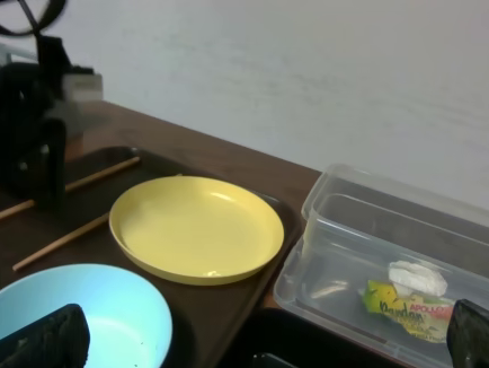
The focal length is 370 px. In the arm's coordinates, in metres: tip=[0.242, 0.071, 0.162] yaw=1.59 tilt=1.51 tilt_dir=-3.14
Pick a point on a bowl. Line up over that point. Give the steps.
Bowl: at (197, 230)
Going straight down, the gripper lands: below the image
Gap right in the image: about -0.046 m
Gap up in the image: about 0.275 m
Image right, in the arm's axes = (cos(yaw), sin(yaw)) = (cos(1.59), sin(1.59)) = (-0.019, 1.000)
Image up, in the arm's axes = (-sin(yaw), cos(yaw)) = (-1.000, -0.019)
Move = gap right * image right + gap up * image up = -0.046 * (-0.019, 1.000) + 0.275 * (-1.000, -0.019) = (-0.274, -0.051) m
New position = tip + move = (0.242, 0.071) + (-0.274, -0.051) = (-0.032, 0.020) m
Distance to move = sqrt((-0.274)^2 + (-0.051)^2) = 0.279 m
Lined up already (within 0.02 m)? 0.279 >= 0.02, so no
